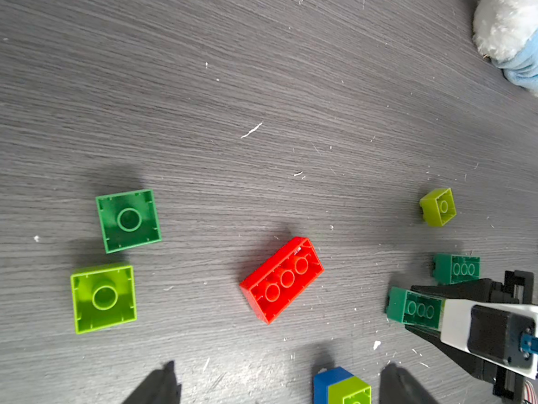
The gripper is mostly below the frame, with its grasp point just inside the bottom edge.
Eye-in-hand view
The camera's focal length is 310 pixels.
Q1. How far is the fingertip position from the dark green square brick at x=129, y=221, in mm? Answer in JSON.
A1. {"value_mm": 140}

